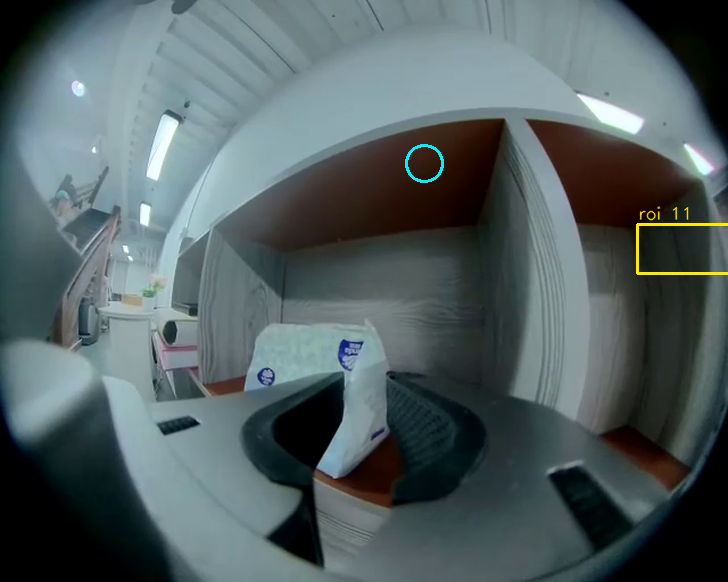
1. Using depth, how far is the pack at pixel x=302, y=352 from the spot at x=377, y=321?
Approx. 4.0 inches
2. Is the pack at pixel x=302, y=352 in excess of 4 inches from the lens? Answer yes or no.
Yes
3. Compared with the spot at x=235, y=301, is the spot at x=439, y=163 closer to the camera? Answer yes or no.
Yes
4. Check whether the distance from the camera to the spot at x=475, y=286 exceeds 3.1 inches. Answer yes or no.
Yes
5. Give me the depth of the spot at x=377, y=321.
Approx. 8.1 inches
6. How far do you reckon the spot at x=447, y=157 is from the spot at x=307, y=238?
Approx. 7.8 inches
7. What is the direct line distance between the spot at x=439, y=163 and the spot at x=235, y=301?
Approx. 10.8 inches
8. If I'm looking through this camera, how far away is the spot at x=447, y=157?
Approx. 3.5 inches
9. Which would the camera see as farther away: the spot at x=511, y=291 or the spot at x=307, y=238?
The spot at x=307, y=238
